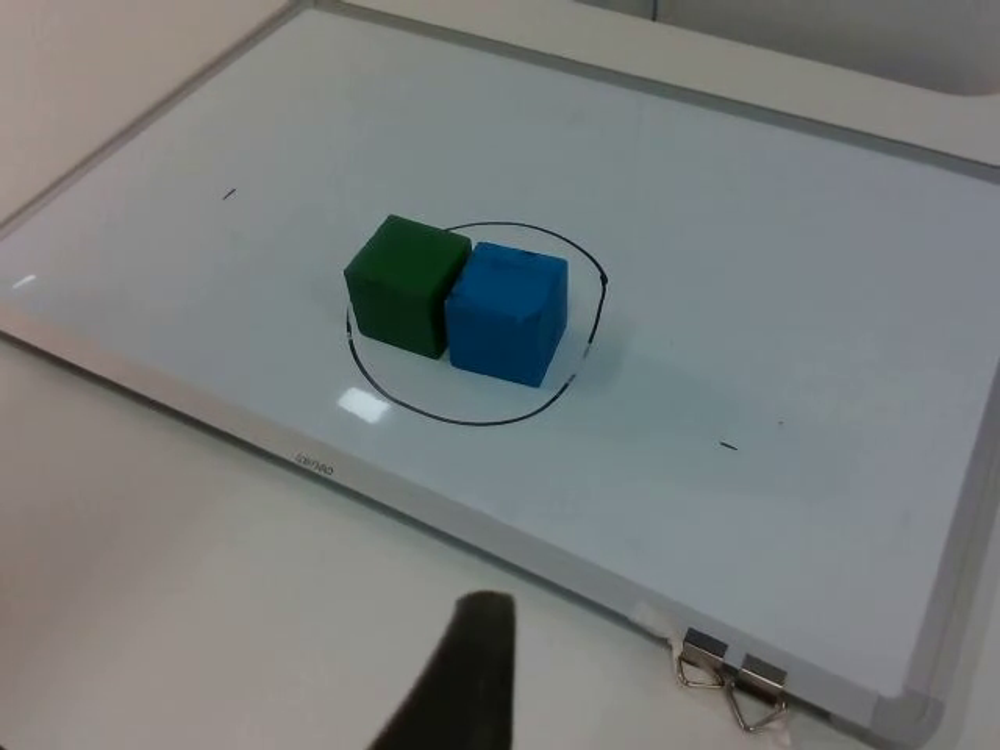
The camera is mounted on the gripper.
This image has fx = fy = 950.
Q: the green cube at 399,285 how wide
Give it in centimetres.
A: 5.5
